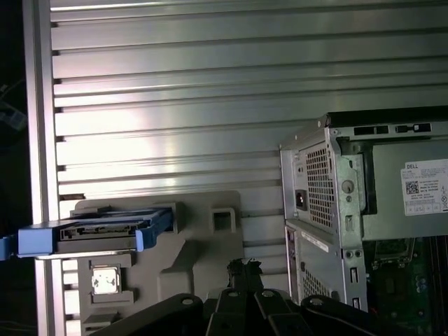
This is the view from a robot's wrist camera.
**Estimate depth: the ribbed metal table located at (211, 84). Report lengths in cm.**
37.9 cm.

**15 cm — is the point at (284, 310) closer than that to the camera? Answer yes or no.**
Yes.

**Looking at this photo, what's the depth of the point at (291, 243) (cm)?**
34.3 cm.

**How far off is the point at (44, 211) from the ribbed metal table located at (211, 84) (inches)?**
11.2 in.

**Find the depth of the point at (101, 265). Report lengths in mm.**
349 mm.

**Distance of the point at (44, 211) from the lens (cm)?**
36.9 cm.

